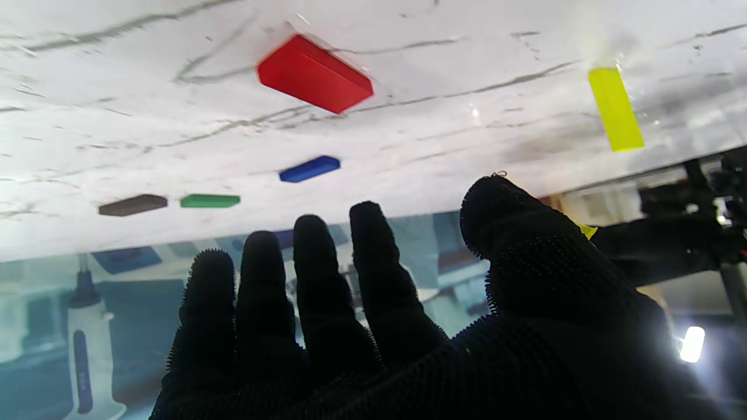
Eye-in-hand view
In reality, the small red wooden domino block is 0.8 inches wide.
